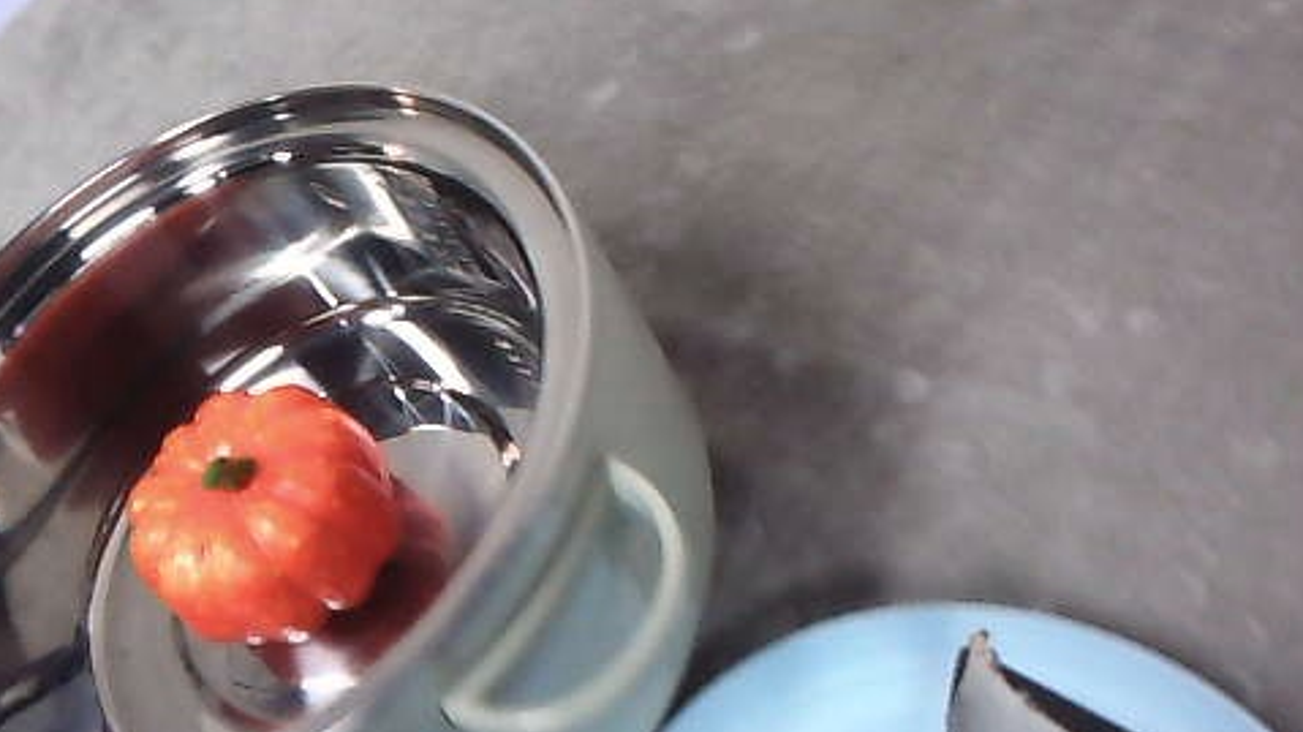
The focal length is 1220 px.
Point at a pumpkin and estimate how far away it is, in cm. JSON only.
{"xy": [262, 515], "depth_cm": 35.1}
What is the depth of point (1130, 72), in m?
0.447
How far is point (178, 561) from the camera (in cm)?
35.7
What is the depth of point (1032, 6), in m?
0.480
